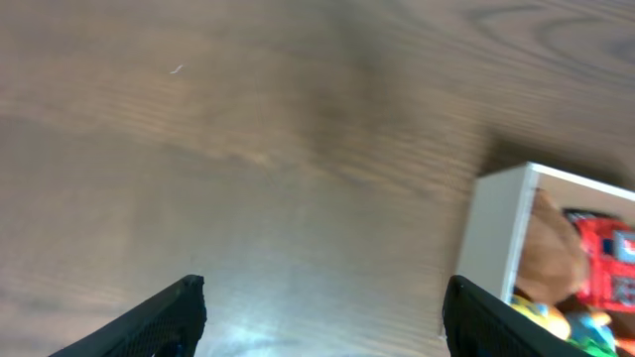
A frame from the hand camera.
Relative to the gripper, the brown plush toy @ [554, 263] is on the right.
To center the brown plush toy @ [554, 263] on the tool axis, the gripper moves 21 cm to the right and 12 cm down.
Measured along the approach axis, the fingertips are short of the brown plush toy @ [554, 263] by 15 cm.
